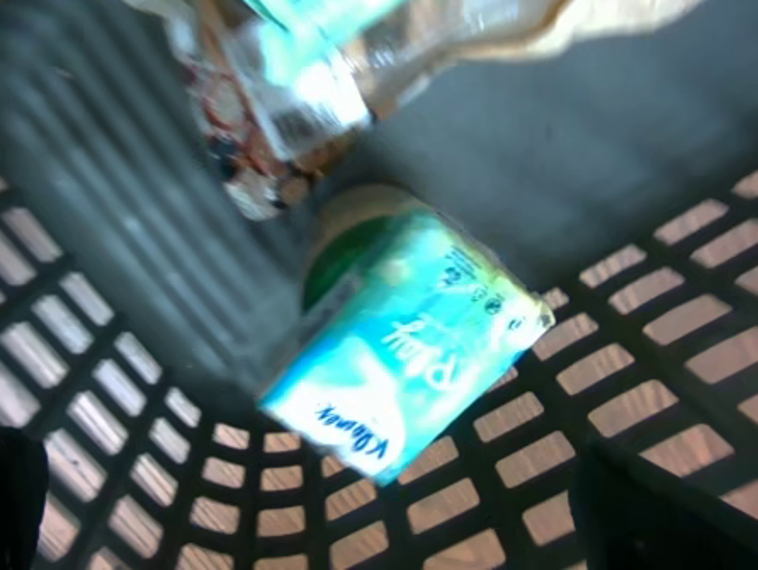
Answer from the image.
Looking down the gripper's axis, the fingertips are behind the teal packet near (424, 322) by 2.3 in.
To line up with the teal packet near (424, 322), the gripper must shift right.
